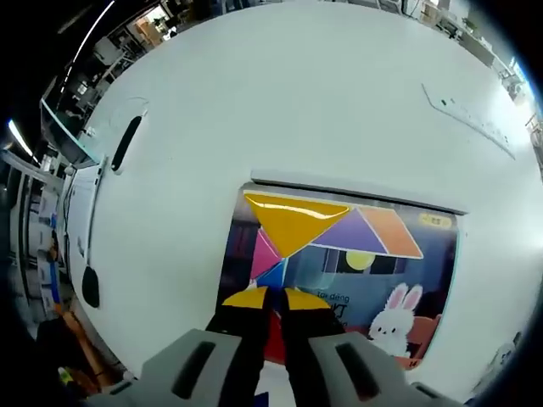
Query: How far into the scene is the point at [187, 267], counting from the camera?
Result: 16.1 cm
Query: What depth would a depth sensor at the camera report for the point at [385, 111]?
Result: 15.5 cm
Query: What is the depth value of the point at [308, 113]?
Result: 17.2 cm
